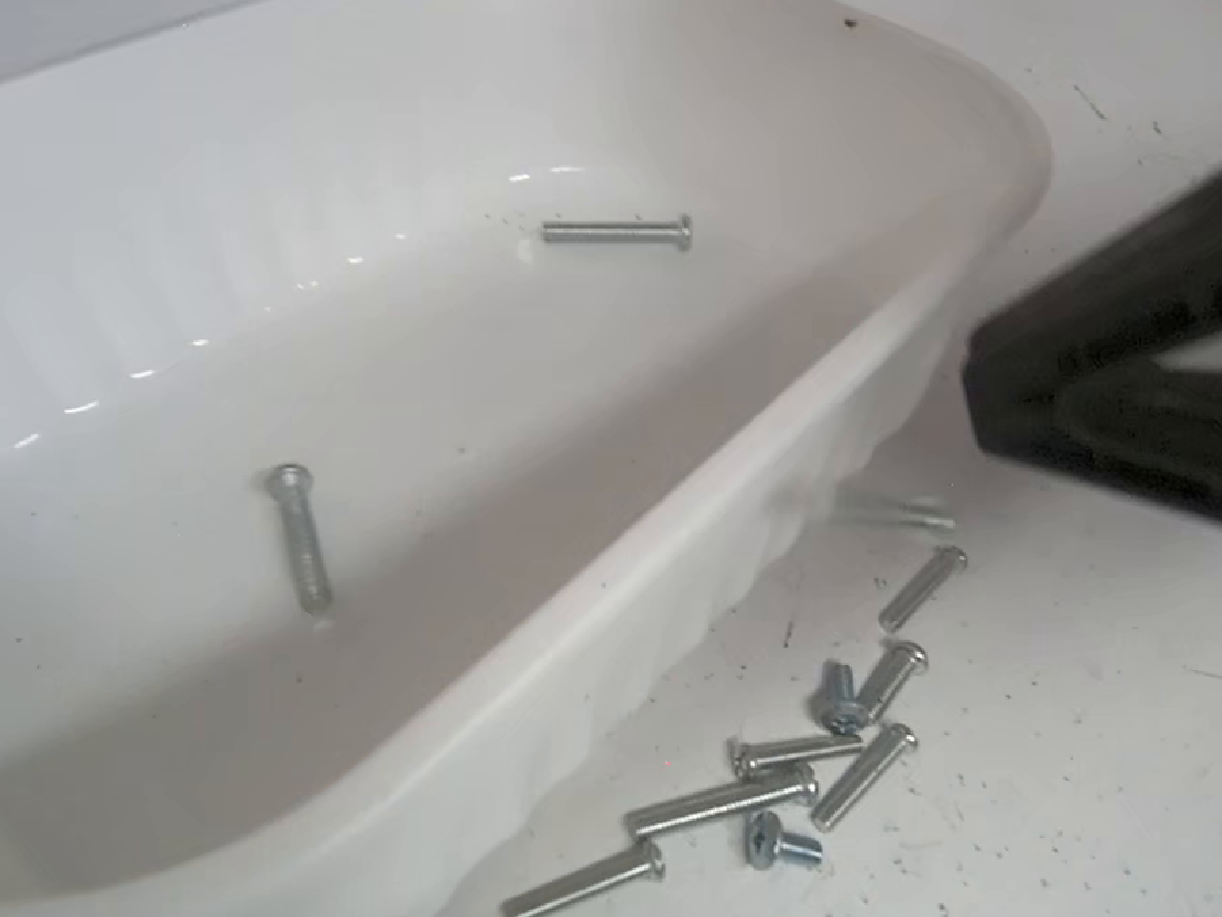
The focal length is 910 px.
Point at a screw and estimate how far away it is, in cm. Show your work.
Pixel: (289, 479)
Edge pixels: (284, 464), (324, 610)
Apparent size = √((324 - 284)² + (610 - 464)²) = 151 px
True size ≈ 3.4 cm
Depth = focal length · true size / apparent size = 910 · 3.4 / 151 = 20.5 cm
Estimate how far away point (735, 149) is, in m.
0.26
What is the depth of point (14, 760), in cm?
16.9
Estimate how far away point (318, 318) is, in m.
0.23
